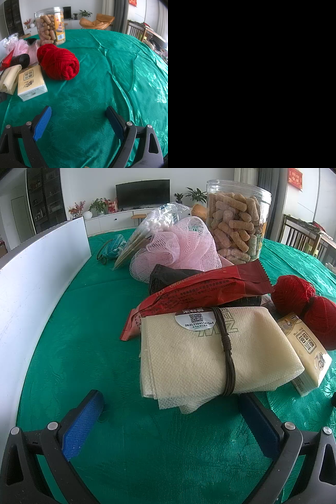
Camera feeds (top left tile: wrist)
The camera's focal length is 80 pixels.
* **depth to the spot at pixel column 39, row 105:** 119 millimeters.
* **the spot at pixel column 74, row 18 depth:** 2079 millimeters.
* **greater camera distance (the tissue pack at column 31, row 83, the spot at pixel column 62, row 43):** The spot at pixel column 62, row 43.
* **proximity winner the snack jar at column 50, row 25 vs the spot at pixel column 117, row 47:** The snack jar at column 50, row 25.
